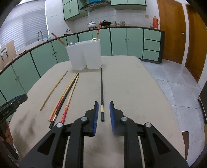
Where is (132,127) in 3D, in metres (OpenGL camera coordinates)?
(0.026, -0.040, -0.062)

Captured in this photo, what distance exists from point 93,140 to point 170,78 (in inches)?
58.14

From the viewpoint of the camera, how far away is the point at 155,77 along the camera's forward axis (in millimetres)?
1087

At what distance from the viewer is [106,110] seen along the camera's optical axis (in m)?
0.173

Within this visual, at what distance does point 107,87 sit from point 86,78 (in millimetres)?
99

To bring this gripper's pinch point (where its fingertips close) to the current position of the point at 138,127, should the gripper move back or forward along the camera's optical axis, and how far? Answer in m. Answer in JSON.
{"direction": "back", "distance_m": 0.062}

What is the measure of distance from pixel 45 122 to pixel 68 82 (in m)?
0.171

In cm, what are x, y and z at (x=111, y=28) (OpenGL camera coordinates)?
(15.4, 121.9, -140.7)

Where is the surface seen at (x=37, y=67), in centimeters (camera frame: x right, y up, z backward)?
(-122.0, 31.3, -105.3)

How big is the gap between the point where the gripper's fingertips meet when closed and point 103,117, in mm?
42

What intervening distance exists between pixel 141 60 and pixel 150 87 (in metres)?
1.642

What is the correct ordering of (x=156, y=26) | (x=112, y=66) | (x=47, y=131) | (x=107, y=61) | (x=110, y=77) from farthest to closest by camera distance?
1. (x=156, y=26)
2. (x=107, y=61)
3. (x=112, y=66)
4. (x=110, y=77)
5. (x=47, y=131)

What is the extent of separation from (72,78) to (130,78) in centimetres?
21.8

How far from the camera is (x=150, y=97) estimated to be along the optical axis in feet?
0.600

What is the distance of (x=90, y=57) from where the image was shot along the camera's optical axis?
12.27 inches

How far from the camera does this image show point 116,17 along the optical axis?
5.037 ft

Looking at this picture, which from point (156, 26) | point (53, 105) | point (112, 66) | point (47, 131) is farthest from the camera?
point (156, 26)

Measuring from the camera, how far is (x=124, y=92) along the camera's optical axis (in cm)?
21.1

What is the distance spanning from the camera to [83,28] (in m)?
2.087

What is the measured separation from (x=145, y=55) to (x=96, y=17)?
1.770 m

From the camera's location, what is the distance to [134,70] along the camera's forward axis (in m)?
0.302

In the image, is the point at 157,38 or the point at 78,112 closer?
the point at 78,112

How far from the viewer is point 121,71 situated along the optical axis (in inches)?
11.95

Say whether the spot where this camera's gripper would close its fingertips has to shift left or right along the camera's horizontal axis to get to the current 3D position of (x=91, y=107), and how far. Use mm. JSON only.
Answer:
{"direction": "left", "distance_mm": 31}

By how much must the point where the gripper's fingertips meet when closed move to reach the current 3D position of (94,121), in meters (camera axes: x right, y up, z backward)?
(-0.011, -0.002, 0.053)

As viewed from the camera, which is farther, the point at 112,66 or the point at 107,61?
the point at 107,61

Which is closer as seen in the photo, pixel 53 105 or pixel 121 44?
pixel 53 105
